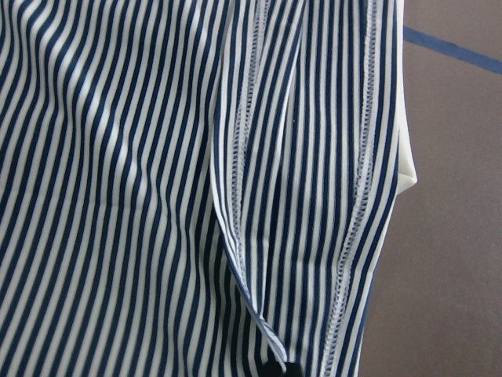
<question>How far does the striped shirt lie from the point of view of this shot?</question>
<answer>0.182 m.</answer>
